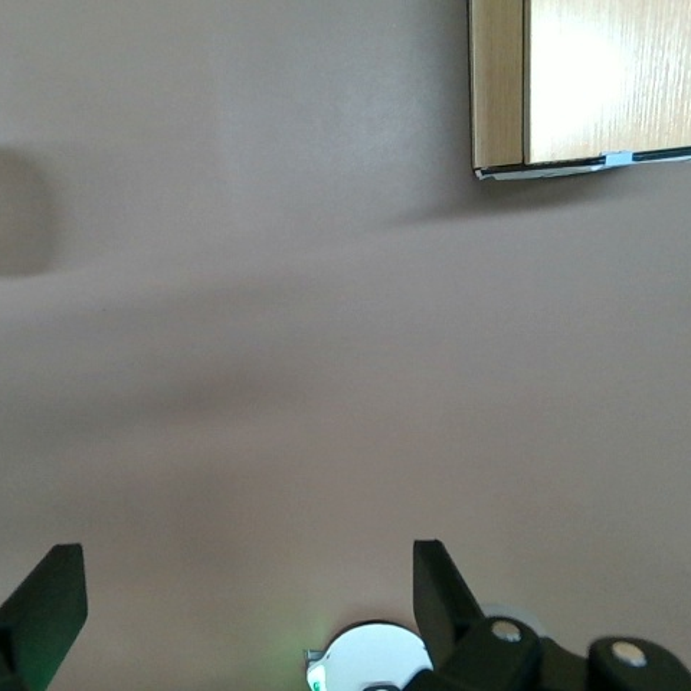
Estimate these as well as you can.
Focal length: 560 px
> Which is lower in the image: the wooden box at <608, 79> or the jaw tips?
the jaw tips
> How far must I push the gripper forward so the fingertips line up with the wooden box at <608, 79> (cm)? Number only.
28.4
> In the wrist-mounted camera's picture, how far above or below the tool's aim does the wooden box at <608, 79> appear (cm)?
up by 21.7
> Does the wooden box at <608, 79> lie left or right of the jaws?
right
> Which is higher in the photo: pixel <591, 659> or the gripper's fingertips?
the gripper's fingertips
